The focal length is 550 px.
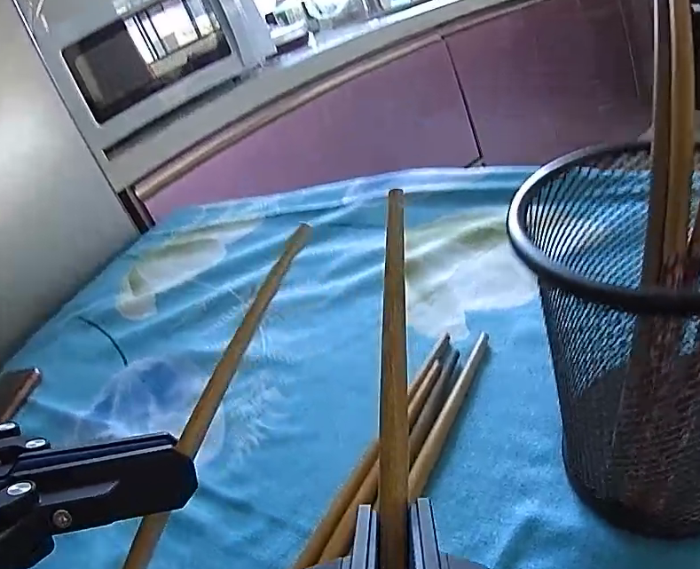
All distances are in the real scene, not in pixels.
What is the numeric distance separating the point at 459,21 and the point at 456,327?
1056 millimetres

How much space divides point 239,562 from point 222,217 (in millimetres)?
404

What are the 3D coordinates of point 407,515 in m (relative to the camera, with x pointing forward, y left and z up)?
(0.110, -0.012, -0.050)

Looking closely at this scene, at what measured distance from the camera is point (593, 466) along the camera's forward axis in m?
0.149

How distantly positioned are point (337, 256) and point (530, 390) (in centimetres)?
18.9

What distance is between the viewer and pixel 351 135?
0.971m

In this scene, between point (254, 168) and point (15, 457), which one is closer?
point (15, 457)

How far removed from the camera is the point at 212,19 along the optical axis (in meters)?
0.907

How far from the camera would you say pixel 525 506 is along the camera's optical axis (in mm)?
170

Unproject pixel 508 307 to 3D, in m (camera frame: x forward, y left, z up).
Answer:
(0.265, -0.079, -0.010)

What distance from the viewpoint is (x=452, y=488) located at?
7.45 inches

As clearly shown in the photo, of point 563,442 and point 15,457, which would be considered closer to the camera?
point 15,457

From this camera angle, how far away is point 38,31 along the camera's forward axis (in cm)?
89.7

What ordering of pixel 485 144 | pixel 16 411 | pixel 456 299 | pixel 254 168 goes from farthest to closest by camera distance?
pixel 485 144 → pixel 254 168 → pixel 16 411 → pixel 456 299

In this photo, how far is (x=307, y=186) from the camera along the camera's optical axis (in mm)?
924

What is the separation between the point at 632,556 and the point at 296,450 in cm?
15.0

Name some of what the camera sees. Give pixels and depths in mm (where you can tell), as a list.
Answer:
- microwave (172, 40): 889 mm
- black mesh holder (673, 342)

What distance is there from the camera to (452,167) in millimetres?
1160
